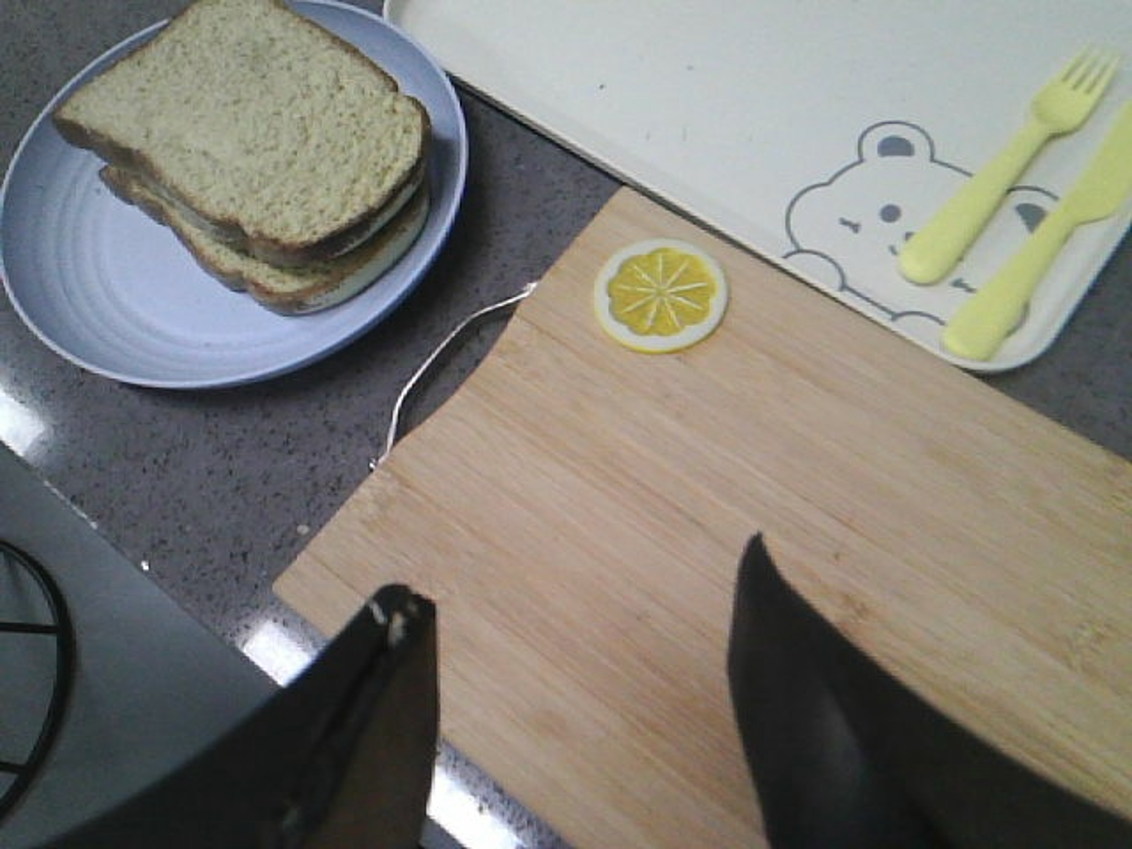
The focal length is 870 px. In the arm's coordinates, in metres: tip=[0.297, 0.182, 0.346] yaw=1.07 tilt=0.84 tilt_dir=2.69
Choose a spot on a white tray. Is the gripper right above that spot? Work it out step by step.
White tray: at (768, 115)
Going straight down, the gripper lands at: (620, 774)
Error right in the image ≈ 0.086 m
Error up in the image ≈ 0.300 m
Image right, in the arm's axes = (cos(yaw), sin(yaw)) = (cos(1.07), sin(1.07)) = (0.480, 0.877)
Image up, in the arm's axes = (-sin(yaw), cos(yaw)) = (-0.877, 0.480)
Move = error right * image right + error up * image up = 0.086 * (0.480, 0.877) + 0.300 * (-0.877, 0.480) = (-0.222, 0.219) m
Goal = tip + move = (0.297, 0.182) + (-0.222, 0.219) = (0.075, 0.401) m
Distance to move = sqrt((-0.222)^2 + 0.219^2) = 0.312 m
Lined up (within 0.02 m)? 0.312 >= 0.02, so no
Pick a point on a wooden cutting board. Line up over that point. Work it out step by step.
Wooden cutting board: at (575, 504)
Going straight down, the gripper lands at: (620, 774)
Error right in the image ≈ -0.013 m
Error up in the image ≈ 0.099 m
Image right, in the arm's axes = (cos(yaw), sin(yaw)) = (cos(1.07), sin(1.07)) = (0.480, 0.877)
Image up, in the arm's axes = (-sin(yaw), cos(yaw)) = (-0.877, 0.480)
Move = error right * image right + error up * image up = -0.013 * (0.480, 0.877) + 0.099 * (-0.877, 0.480) = (-0.093, 0.036) m
Goal = tip + move = (0.297, 0.182) + (-0.093, 0.036) = (0.204, 0.218) m
Distance to move = sqrt((-0.093)^2 + 0.036^2) = 0.100 m
Already lined up (within 0.02 m)? 0.100 >= 0.02, so no
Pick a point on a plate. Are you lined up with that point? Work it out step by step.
Plate: at (103, 283)
Going straight down, the gripper lands at: (620, 774)
Error right in the image ≈ -0.242 m
Error up in the image ≈ 0.226 m
Image right, in the arm's axes = (cos(yaw), sin(yaw)) = (cos(1.07), sin(1.07)) = (0.480, 0.877)
Image up, in the arm's axes = (-sin(yaw), cos(yaw)) = (-0.877, 0.480)
Move = error right * image right + error up * image up = -0.242 * (0.480, 0.877) + 0.226 * (-0.877, 0.480) = (-0.314, -0.104) m
Goal = tip + move = (0.297, 0.182) + (-0.314, -0.104) = (-0.017, 0.078) m
Distance to move = sqrt((-0.314)^2 + (-0.104)^2) = 0.331 m
Lined up (within 0.02 m)? 0.331 >= 0.02, so no
